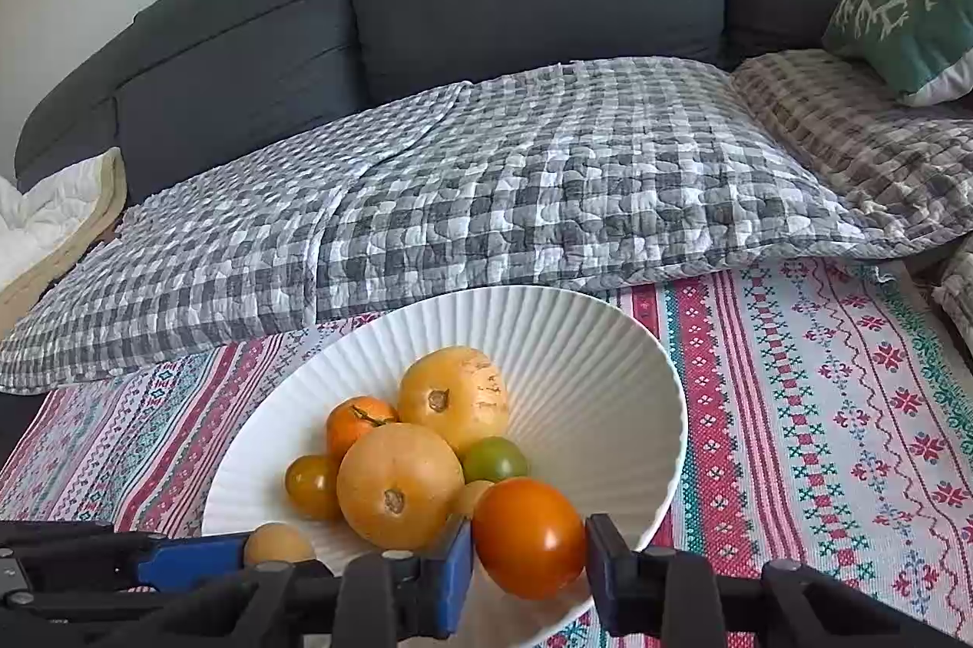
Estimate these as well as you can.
Which horizontal direction does the orange tomato at [529, 535] take toward the patterned cloth at [845, 442] in this image, right or left? -> Right.
in this photo, which way does the white plate at [597, 400] have to slide to end up at the patterned cloth at [845, 442]: right or left? -> Right.
Is the orange tomato at [529, 535] too wide for the fingers, given they open to 5 cm? Yes or no? -> No.
Is the orange tomato at [529, 535] closer to the camera or farther from it than the white plate at [597, 400]? -> Closer.
Tell me whether the orange tomato at [529, 535] needs to go down or up in the image to reach the white plate at [597, 400]. -> Up.
camera-relative depth of the patterned cloth at [845, 442] versus the orange tomato at [529, 535]: farther or closer? -> Farther.
